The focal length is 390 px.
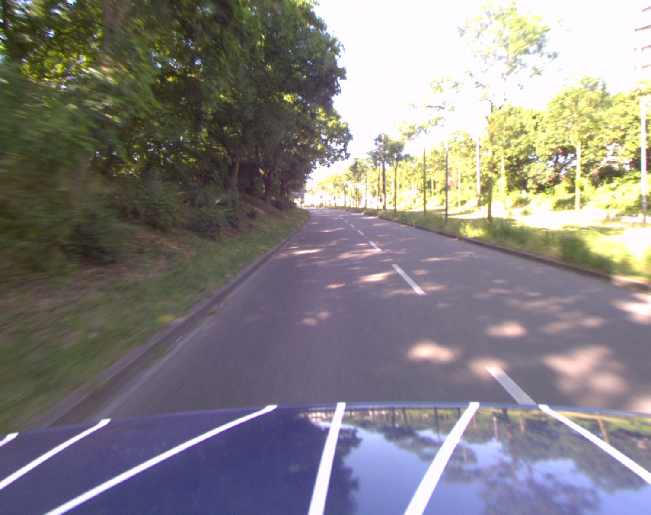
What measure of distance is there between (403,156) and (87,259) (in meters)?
29.7

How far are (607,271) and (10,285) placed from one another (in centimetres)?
931

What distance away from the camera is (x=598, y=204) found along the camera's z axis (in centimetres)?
3429

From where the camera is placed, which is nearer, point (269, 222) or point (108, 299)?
point (108, 299)

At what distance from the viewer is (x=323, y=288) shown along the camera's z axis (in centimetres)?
794

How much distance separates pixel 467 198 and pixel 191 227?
64.9 metres

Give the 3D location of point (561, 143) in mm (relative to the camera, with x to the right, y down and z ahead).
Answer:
(22673, -10908, 35670)

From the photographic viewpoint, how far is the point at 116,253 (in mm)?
7054

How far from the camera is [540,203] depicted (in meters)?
45.5

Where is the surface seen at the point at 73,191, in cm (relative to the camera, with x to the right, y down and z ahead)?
(-320, -86, 510)

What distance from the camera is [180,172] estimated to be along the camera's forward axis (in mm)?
16536

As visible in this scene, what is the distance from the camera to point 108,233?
741 cm

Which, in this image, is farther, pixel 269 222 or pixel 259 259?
pixel 269 222

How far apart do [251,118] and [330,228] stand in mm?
11896

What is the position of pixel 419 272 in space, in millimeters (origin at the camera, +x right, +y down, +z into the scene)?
(2222, 330, 9269)

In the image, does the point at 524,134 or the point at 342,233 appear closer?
the point at 342,233

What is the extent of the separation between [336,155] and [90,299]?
37.5 metres

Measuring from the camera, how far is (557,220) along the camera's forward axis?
23.4m

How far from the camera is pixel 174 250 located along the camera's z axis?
974 centimetres

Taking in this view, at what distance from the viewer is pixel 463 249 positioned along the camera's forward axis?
1294 cm

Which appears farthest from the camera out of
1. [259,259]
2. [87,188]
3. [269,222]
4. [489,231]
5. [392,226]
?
[392,226]

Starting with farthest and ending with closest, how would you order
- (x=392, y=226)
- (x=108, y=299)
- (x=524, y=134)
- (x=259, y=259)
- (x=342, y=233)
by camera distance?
1. (x=524, y=134)
2. (x=392, y=226)
3. (x=342, y=233)
4. (x=259, y=259)
5. (x=108, y=299)

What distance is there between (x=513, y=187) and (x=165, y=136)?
56.7 m
